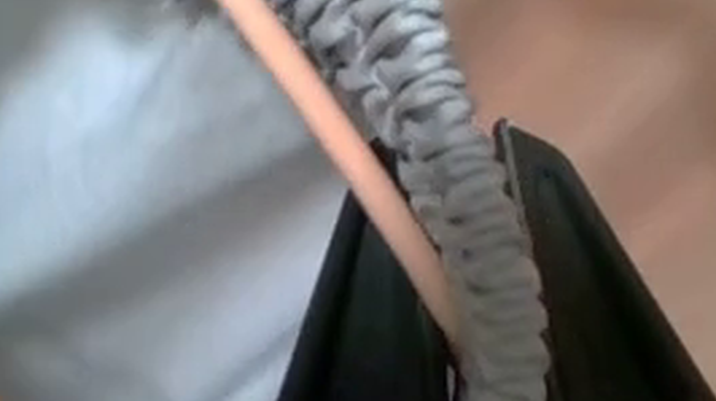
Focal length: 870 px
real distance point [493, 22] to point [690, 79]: 15.2 centimetres
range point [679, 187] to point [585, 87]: 10.2 centimetres
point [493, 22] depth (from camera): 65.8 centimetres
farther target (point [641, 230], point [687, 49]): point [641, 230]
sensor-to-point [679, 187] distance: 63.4 centimetres
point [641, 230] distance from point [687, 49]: 15.5 centimetres
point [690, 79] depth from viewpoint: 59.0 centimetres
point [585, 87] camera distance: 63.8 centimetres
